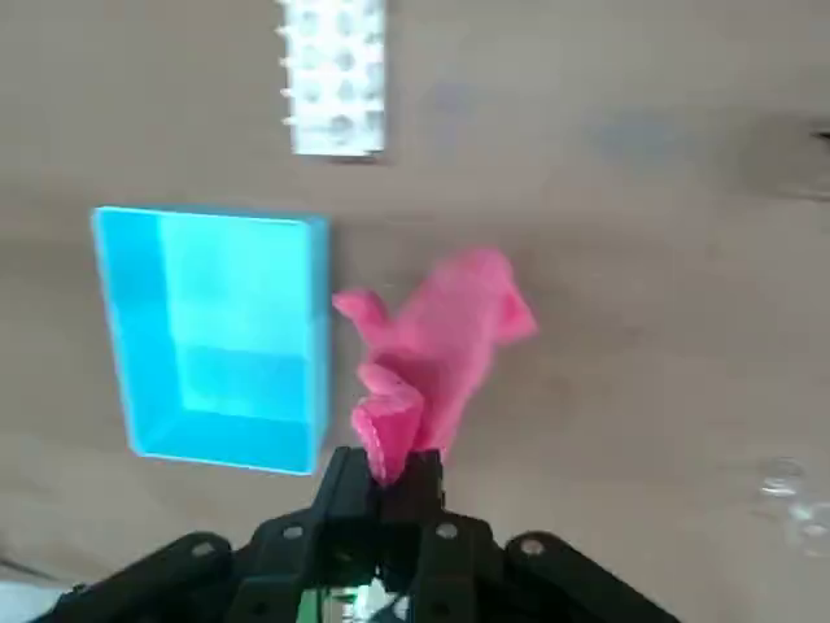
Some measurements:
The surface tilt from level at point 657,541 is 0 degrees.
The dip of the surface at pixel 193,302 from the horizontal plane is 0 degrees.
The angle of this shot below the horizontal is 69 degrees.
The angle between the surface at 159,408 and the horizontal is 85 degrees.
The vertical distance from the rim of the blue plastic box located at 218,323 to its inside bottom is 9.6 cm.
